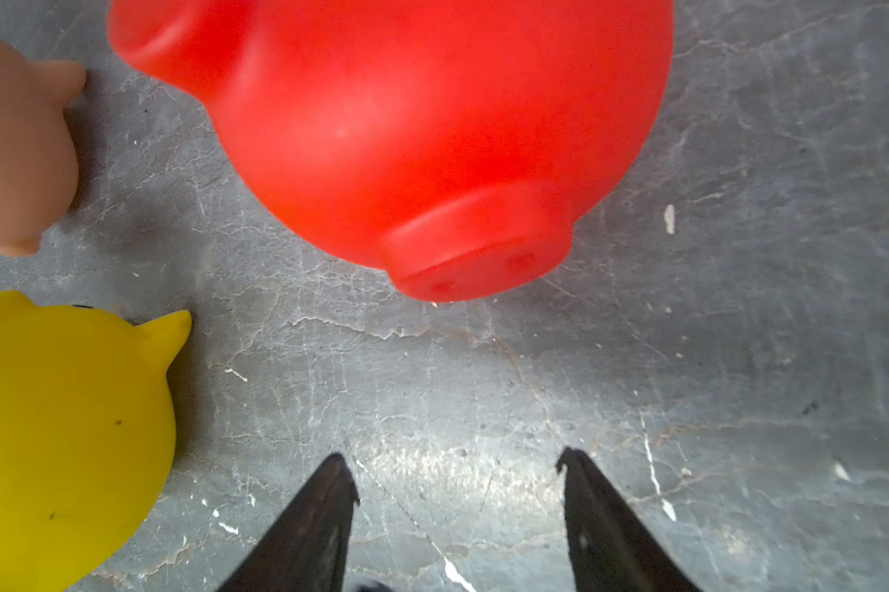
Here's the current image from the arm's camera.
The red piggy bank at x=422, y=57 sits 2.3in from the camera.
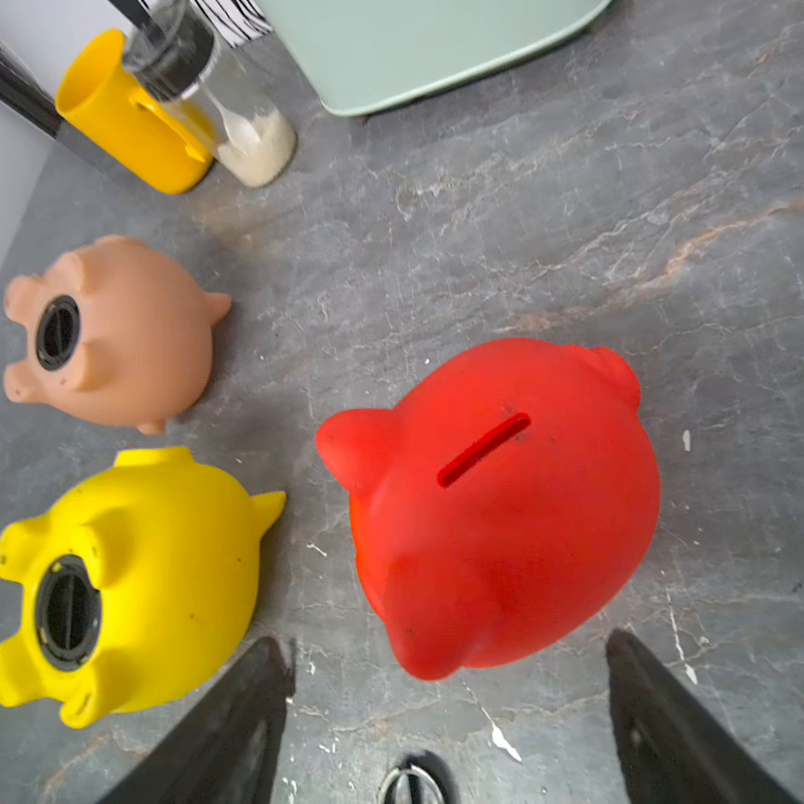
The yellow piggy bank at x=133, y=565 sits 7.6in from the camera.
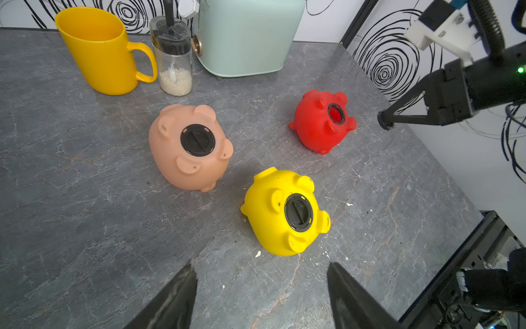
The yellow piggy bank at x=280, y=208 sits 8.8in from the camera.
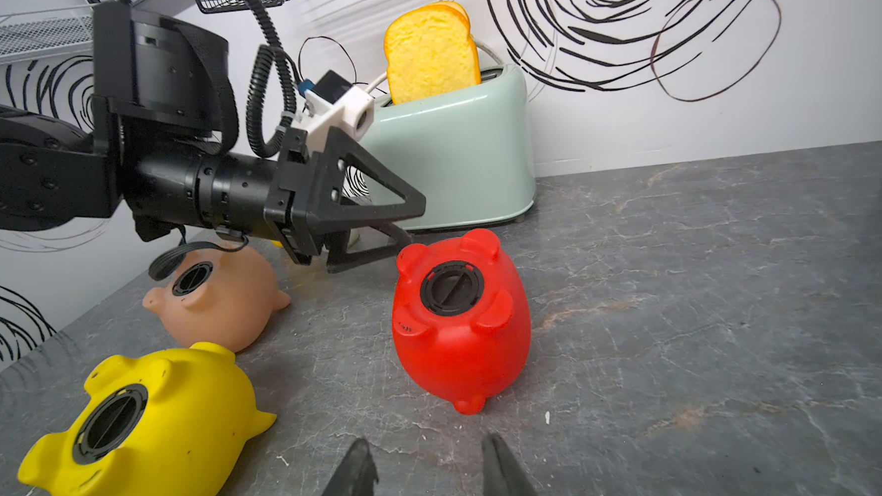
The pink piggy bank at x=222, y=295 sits 13.1in from the camera.
